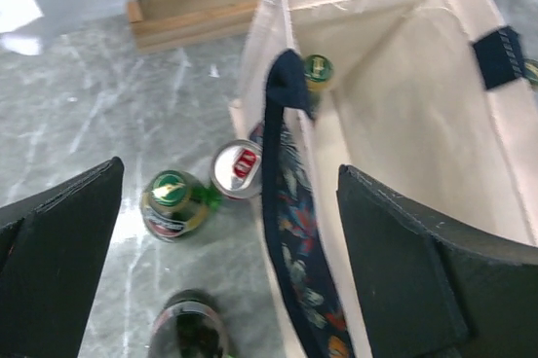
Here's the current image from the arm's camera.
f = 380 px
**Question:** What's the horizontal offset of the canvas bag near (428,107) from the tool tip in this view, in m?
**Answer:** Right: 0.162 m.

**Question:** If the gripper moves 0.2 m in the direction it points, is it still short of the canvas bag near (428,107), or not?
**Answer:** No.

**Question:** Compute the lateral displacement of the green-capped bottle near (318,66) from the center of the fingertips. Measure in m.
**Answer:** Right: 0.062 m.

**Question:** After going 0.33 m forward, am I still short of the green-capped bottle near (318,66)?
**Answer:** No.

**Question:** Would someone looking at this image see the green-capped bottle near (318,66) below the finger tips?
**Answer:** No.

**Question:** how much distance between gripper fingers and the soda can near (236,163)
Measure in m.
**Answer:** About 0.178 m.

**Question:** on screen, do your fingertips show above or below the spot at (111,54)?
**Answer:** Below.

